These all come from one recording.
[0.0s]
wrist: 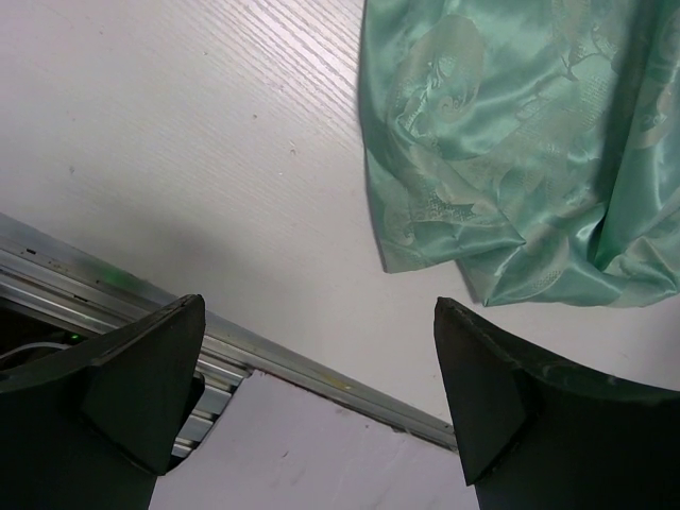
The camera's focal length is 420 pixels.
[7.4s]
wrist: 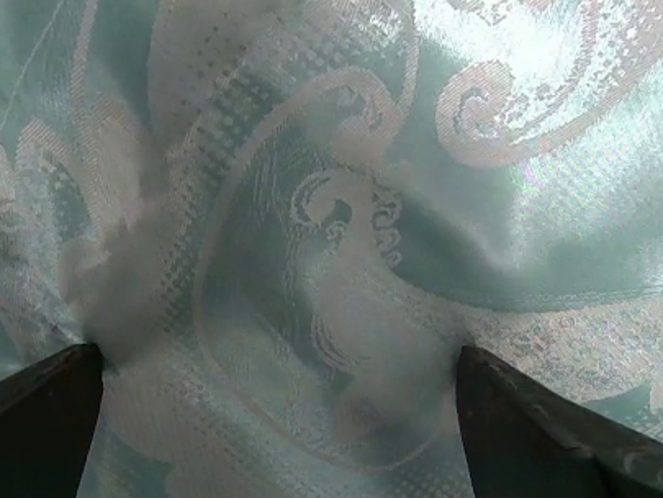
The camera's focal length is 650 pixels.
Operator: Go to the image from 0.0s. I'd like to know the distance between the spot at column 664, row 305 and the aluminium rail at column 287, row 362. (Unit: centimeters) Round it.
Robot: A string stretched from the spot at column 664, row 305 to the aluminium rail at column 287, row 362 would measure 41 centimeters.
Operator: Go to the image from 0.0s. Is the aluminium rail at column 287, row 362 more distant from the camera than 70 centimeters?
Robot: nope
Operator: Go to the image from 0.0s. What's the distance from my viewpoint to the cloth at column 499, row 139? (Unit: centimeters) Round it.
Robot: The cloth at column 499, row 139 is at a depth of 33 centimeters.
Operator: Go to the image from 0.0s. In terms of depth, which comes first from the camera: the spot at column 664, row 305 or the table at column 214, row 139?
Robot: From the camera's viewpoint, the closer of the spot at column 664, row 305 and the table at column 214, row 139 is the table at column 214, row 139.
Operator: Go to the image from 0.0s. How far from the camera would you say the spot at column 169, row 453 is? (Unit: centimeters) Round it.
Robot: The camera's distance to the spot at column 169, row 453 comes out to 12 centimeters.
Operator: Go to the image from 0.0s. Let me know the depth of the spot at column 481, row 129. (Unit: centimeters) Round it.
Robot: The spot at column 481, row 129 has a depth from the camera of 32 centimeters.
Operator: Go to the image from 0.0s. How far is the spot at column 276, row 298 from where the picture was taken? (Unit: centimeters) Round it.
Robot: Measured from the camera, the spot at column 276, row 298 is 32 centimeters away.
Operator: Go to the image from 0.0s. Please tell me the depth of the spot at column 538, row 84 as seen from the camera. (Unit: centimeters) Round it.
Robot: The spot at column 538, row 84 sits 32 centimeters from the camera.
